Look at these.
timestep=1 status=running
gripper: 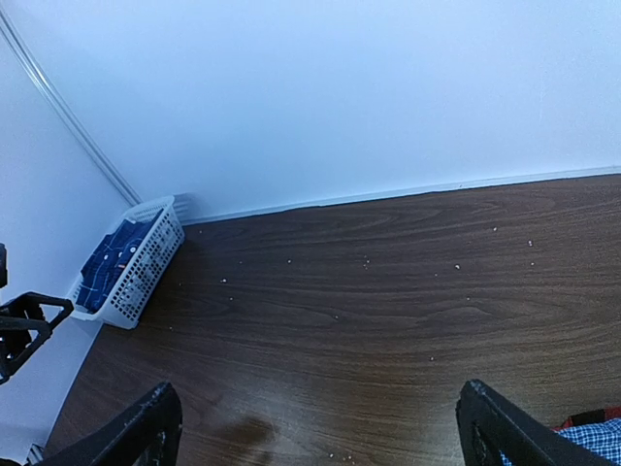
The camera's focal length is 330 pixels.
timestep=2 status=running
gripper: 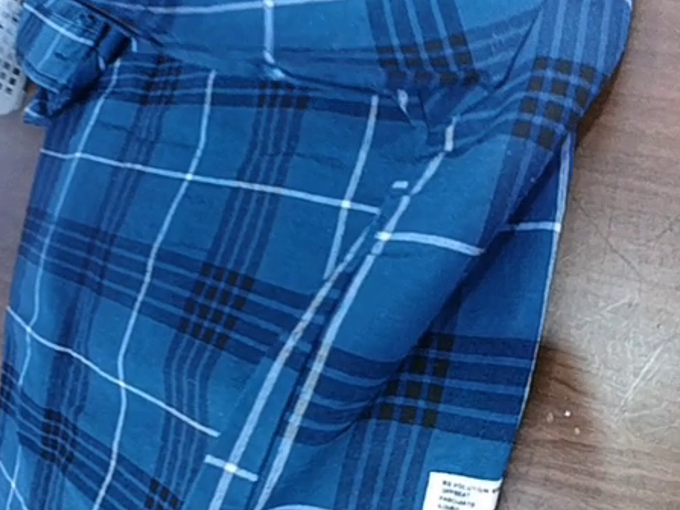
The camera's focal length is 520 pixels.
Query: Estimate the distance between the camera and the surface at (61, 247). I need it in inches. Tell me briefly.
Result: 12.2 inches from the camera.
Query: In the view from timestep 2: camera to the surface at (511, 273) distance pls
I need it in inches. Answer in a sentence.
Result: It's 7.4 inches away.
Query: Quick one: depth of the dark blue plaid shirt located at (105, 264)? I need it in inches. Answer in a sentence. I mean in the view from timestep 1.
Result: The camera is 27.5 inches from the dark blue plaid shirt located at (105, 264).
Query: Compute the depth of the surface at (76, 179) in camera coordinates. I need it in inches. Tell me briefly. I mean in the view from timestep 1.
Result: Depth: 27.9 inches.
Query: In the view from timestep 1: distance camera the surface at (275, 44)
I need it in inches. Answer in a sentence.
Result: I'd estimate 17.8 inches.
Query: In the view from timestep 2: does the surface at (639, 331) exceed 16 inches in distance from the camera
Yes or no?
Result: No.
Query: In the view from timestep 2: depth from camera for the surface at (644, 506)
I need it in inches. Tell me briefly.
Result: Maybe 6.0 inches.
